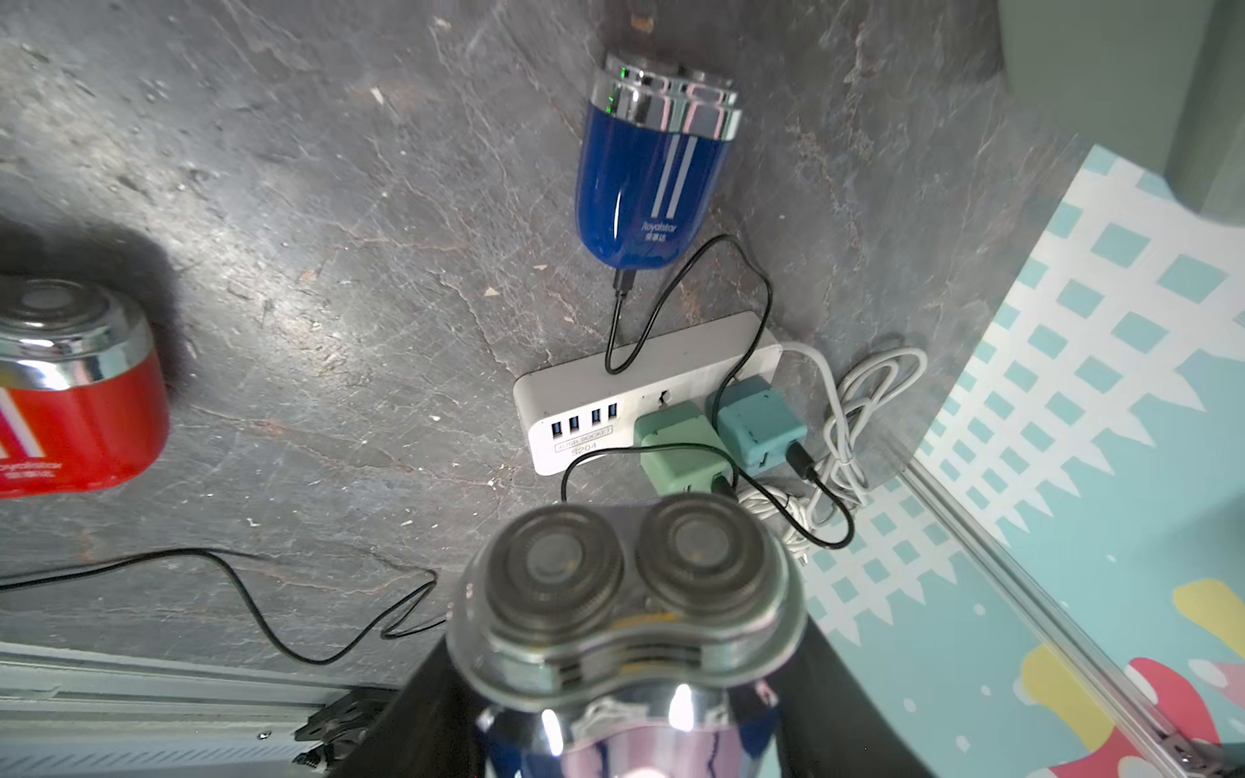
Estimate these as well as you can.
Operator: How much jaw opening does the blue shaver at pixel (663, 111) require?
Robot: I'd estimate 5.1 centimetres.
